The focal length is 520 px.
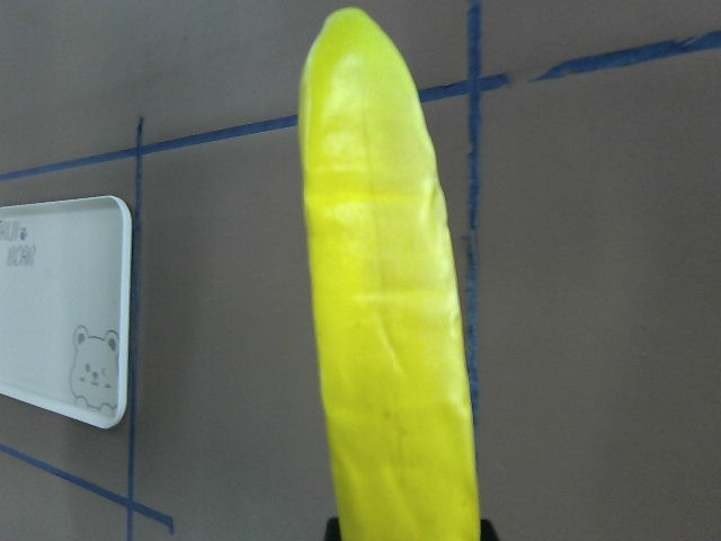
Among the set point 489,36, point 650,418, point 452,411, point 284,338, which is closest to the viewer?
point 452,411

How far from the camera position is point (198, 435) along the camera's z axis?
52.5 centimetres

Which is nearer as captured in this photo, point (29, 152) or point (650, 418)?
point (650, 418)

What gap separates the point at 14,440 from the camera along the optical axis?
2.420ft

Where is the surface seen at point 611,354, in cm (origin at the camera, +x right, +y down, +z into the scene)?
(15.3, 5.3, 32.0)

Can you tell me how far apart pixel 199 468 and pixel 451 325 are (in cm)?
47.3

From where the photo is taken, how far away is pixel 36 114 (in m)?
0.73

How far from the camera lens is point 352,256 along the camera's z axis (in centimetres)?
12.9

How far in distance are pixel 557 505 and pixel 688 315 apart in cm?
14.5

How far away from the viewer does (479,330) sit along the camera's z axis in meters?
0.37

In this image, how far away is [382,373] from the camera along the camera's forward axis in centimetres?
12.4

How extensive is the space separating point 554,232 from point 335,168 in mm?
248

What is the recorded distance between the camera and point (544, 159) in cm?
34.5

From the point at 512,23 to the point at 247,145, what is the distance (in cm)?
26.0

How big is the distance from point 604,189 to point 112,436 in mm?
580

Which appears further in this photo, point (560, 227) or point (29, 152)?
point (29, 152)

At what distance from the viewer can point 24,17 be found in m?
0.76

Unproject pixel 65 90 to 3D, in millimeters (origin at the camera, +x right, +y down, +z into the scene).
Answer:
(-391, -235, 687)

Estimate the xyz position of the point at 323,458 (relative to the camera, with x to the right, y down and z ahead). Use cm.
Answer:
(-3.2, 16.0, 43.9)

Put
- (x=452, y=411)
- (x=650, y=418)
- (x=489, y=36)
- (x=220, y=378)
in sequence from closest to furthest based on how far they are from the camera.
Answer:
(x=452, y=411) < (x=650, y=418) < (x=489, y=36) < (x=220, y=378)

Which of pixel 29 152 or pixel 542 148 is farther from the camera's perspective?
pixel 29 152

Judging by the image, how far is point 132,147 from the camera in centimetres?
60.1

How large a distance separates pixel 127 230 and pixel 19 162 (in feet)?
1.00
